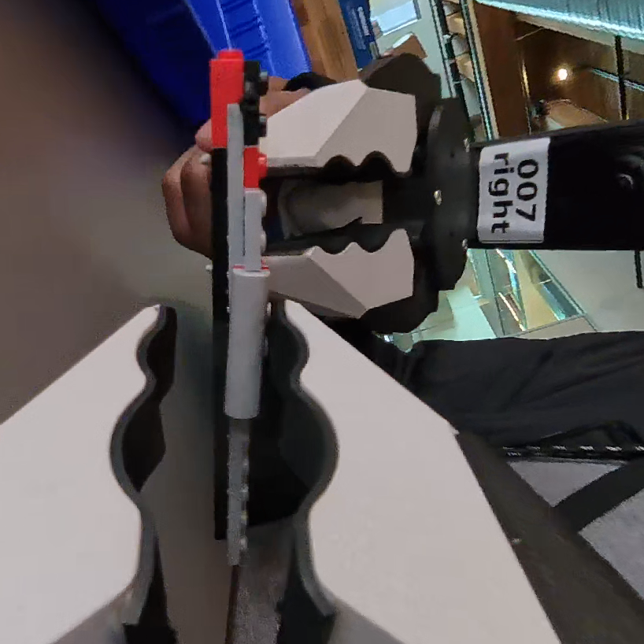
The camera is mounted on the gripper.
In terms of distance to the camera, between the spot at <149, 120> and the spot at <603, 243> the larger belongs to the spot at <149, 120>.
The Euclidean distance from the spot at <603, 243> to the spot at <149, 120> measures 0.288 meters.
The depth of the spot at <64, 88> is 0.291 meters.
In camera coordinates, the spot at <69, 592> has a depth of 0.066 meters.
The distance separating the spot at <64, 88> and the spot at <69, 592> is roughly 0.280 meters.
